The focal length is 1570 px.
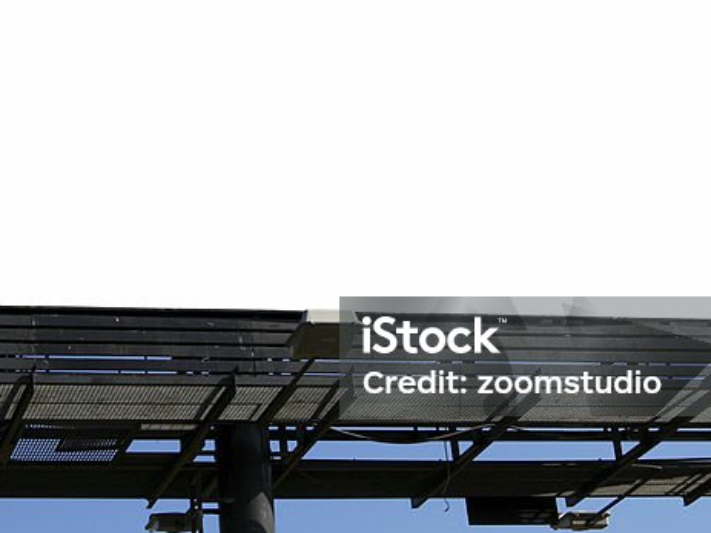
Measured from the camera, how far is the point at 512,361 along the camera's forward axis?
1459cm

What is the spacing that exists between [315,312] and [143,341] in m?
1.54

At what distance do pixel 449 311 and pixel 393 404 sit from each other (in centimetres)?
123

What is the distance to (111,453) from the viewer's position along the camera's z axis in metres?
14.4

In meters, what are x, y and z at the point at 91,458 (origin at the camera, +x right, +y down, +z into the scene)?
(-2.42, 1.77, 14.40)

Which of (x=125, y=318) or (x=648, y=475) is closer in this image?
(x=125, y=318)

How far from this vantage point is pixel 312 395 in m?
13.9

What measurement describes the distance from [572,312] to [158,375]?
4.25 metres

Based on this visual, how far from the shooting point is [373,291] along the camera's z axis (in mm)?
14808

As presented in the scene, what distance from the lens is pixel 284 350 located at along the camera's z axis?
46.0 feet

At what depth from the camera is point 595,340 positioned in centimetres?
1499

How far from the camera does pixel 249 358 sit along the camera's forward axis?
1386 centimetres

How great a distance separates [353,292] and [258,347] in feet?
3.99

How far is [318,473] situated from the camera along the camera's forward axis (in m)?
15.2

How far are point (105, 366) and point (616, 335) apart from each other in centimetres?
487

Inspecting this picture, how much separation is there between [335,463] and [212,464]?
1178mm

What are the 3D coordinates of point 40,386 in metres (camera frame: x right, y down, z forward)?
(-2.62, 1.01, 13.02)

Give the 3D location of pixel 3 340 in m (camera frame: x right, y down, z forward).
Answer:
(-2.98, 0.64, 13.22)

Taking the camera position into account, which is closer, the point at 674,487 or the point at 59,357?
the point at 59,357

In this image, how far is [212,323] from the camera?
14.0 metres
